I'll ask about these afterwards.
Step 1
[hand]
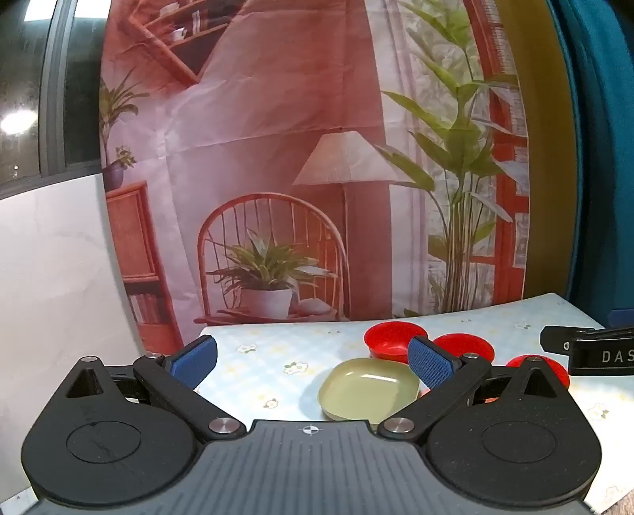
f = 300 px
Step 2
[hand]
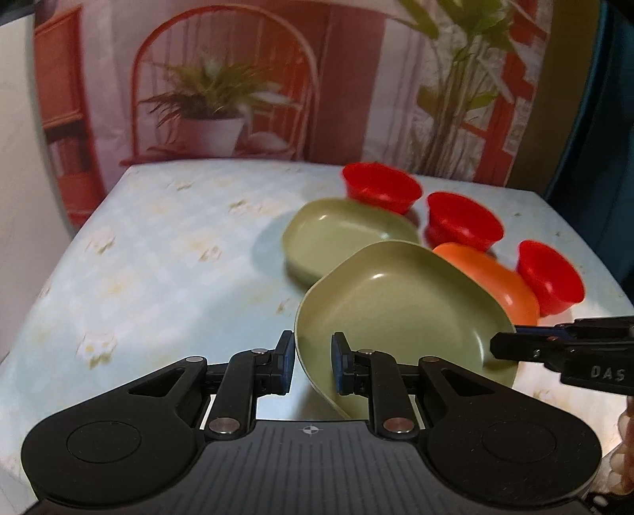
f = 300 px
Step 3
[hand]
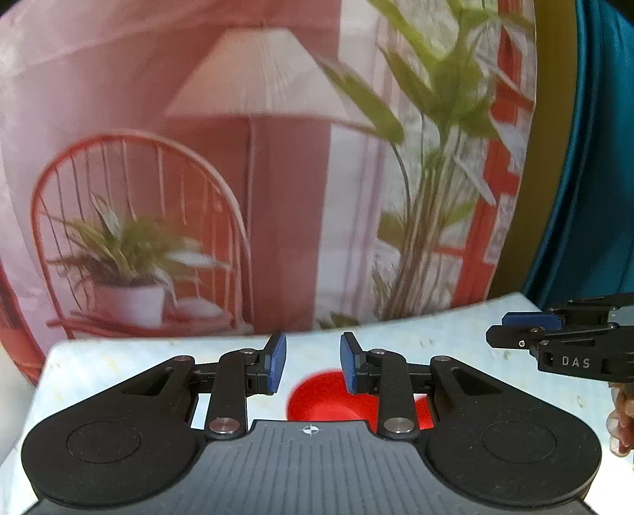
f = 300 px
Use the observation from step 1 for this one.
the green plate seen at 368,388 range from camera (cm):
45
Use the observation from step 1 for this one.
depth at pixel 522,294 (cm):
68
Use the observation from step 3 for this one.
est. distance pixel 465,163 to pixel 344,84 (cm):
24
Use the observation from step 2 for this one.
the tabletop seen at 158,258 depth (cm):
31
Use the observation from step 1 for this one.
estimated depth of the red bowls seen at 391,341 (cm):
55
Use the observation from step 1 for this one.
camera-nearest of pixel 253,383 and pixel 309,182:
pixel 253,383
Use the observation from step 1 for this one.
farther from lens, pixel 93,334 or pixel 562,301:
pixel 93,334
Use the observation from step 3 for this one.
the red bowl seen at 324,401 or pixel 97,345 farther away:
pixel 97,345
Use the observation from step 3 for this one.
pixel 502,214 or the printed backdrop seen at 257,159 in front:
printed backdrop seen at 257,159
